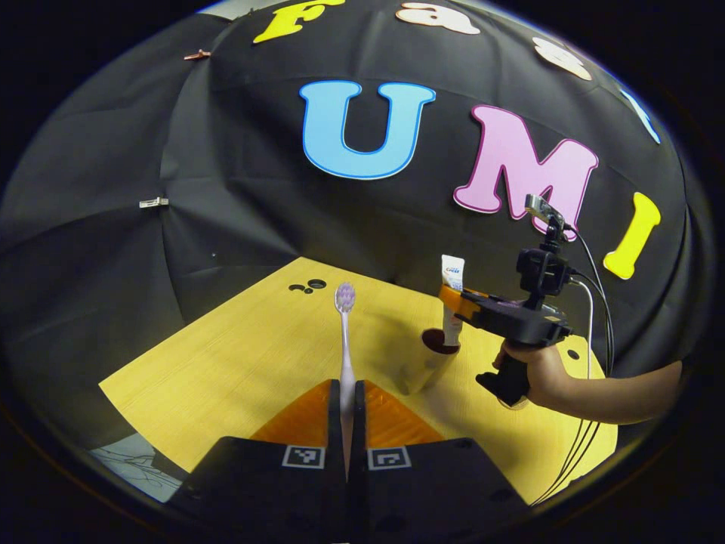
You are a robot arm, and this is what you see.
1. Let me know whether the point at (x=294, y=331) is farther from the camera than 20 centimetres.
Yep.
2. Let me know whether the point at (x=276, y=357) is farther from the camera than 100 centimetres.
Nope.
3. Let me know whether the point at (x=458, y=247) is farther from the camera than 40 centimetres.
Yep.
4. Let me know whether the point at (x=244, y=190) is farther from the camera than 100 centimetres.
Nope.
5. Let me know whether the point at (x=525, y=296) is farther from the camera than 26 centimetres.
Yep.
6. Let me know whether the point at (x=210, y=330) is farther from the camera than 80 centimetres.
Nope.
